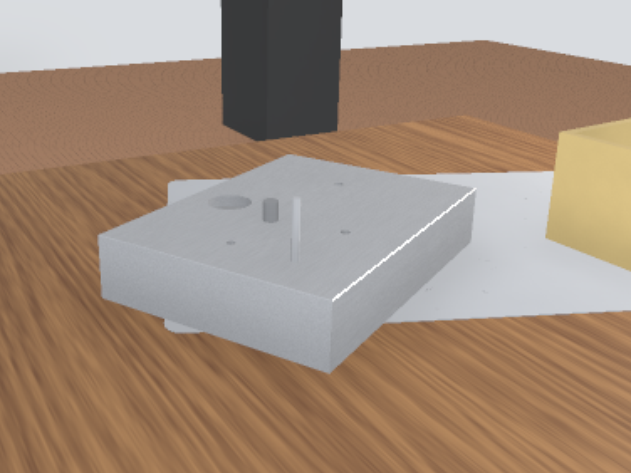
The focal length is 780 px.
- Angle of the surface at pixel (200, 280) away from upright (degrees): 0
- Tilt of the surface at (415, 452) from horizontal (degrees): 0
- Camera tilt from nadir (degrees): 68
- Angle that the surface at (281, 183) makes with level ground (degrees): 0
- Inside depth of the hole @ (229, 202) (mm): 7
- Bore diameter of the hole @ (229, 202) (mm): 26
